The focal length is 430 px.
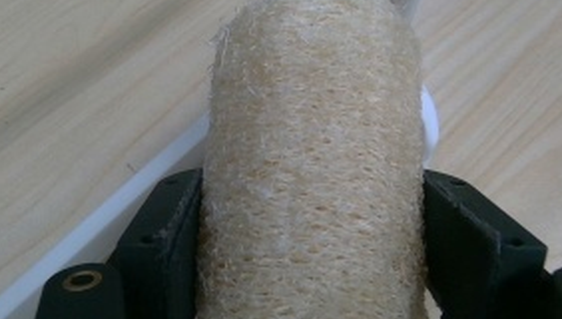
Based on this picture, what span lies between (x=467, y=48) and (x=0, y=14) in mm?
190

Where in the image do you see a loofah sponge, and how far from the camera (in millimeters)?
(313, 206), 74 millimeters

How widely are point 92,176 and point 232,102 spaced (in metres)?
0.085

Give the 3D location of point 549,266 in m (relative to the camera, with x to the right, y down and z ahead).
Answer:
(0.084, 0.033, 0.135)

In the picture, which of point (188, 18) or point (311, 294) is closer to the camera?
point (311, 294)

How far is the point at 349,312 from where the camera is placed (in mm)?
70

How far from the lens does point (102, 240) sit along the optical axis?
12.6 cm

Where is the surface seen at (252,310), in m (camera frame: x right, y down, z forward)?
(-0.005, 0.025, 0.070)

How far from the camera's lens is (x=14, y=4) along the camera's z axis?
180 mm

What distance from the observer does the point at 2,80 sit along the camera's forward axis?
0.164m

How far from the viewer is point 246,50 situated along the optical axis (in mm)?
87

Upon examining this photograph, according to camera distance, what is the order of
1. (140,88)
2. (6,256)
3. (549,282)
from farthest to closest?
(140,88) → (6,256) → (549,282)

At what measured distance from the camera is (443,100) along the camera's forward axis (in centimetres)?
16.1

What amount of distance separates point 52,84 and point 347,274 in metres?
0.143

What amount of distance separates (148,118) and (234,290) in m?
0.101

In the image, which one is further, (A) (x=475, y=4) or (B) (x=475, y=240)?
(A) (x=475, y=4)

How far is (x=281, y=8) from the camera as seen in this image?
86mm

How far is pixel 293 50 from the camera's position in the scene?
0.083m
